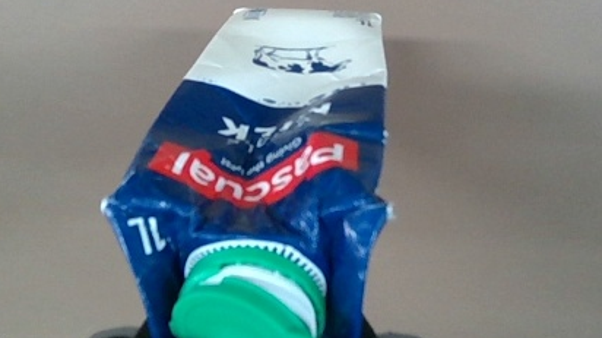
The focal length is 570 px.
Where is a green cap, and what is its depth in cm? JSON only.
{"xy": [249, 312], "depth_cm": 10.8}
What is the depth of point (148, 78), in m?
0.438
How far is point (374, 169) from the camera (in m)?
0.132
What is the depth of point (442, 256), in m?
0.453
